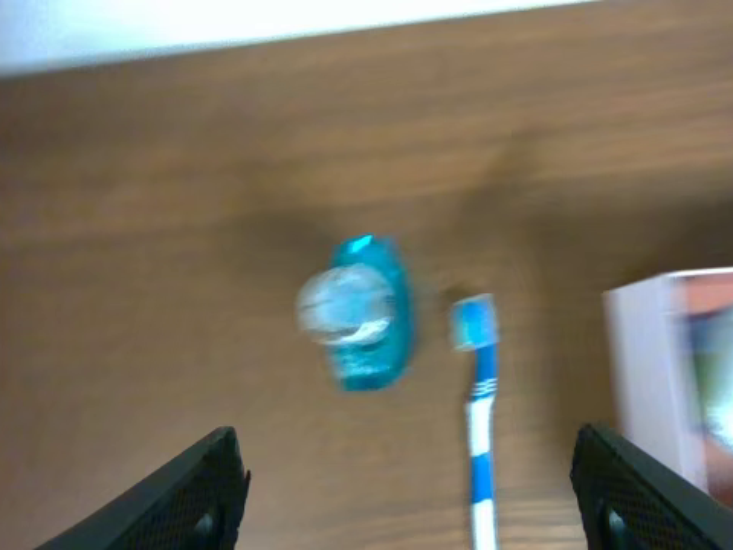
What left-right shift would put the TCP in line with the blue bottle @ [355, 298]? 1 in left
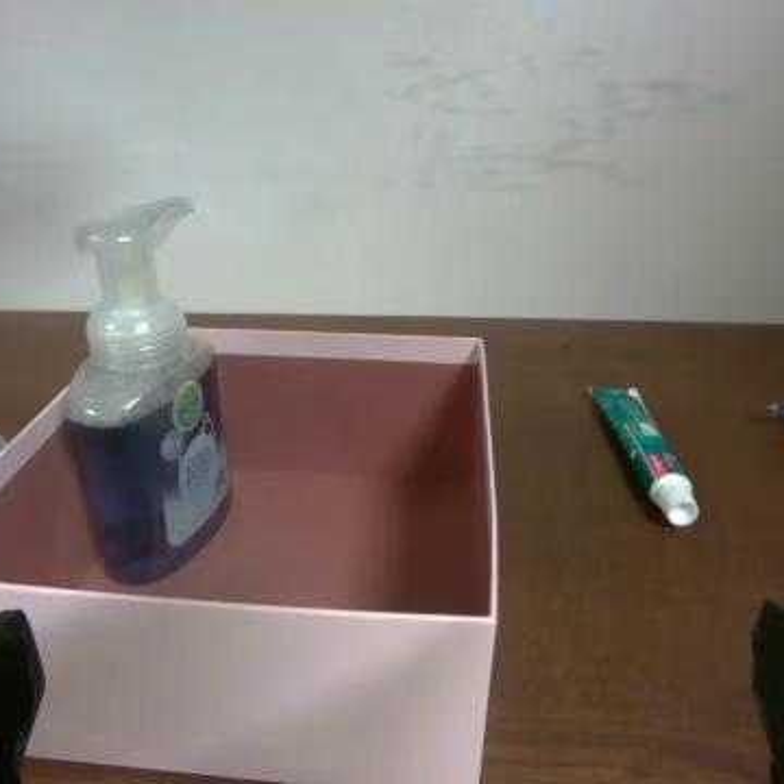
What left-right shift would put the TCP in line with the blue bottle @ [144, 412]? 4 in left
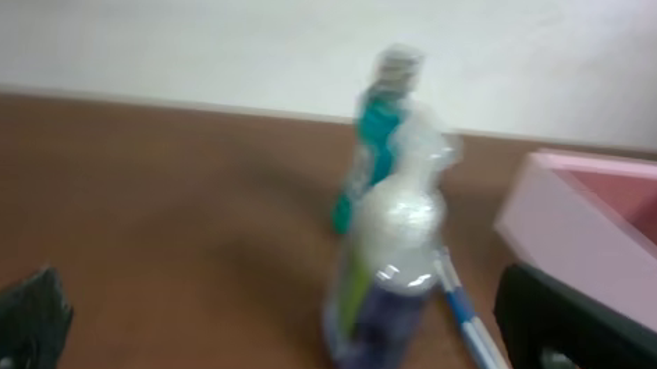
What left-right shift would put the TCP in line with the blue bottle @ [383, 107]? 3 in right
